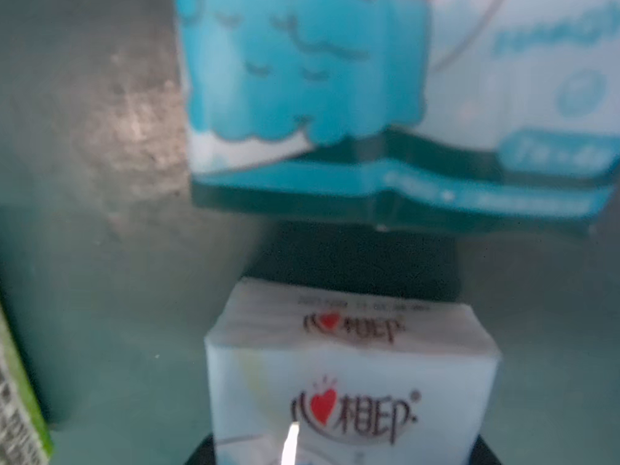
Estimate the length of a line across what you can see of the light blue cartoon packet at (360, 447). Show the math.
Physical span ≈ 4.7 cm
Edges: (216, 447), (471, 447)
Span in the image = 471 − 216 = 255 px
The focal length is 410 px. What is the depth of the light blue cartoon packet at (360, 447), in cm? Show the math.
Distance from the camera = focal length × physical span / span in the image = 410 × 4.7 / 255 = 7.6 cm
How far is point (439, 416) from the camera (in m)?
0.073
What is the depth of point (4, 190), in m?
0.081
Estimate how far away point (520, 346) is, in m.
0.103
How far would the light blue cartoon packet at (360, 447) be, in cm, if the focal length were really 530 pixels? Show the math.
Distance from the camera = focal length × physical span / span in the image = 530 × 4.7 / 255 = 9.8 cm
